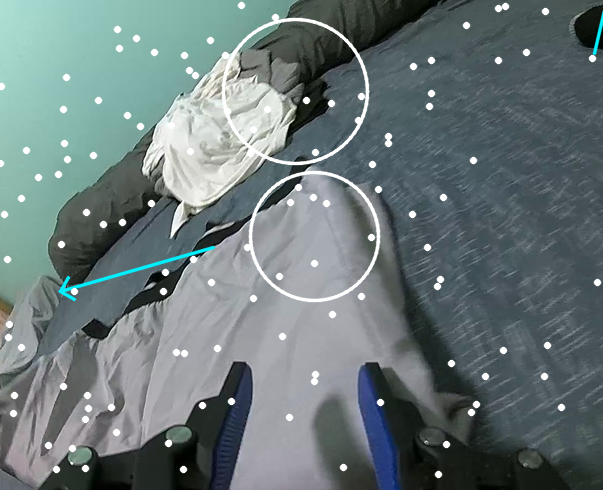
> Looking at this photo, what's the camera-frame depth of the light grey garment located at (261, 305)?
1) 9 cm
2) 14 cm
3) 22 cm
3
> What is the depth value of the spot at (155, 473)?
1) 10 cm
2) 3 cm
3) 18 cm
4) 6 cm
4
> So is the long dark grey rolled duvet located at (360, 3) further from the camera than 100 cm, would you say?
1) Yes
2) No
2
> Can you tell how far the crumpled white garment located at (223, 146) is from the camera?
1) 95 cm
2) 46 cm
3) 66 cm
3
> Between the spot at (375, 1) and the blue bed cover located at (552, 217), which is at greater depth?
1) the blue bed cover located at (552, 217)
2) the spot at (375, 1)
2
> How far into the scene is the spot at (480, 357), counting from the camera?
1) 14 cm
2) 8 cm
1
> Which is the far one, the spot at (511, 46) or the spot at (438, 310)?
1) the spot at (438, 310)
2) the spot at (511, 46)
2
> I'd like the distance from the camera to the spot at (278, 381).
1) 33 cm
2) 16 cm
2
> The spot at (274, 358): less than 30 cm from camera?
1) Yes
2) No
1
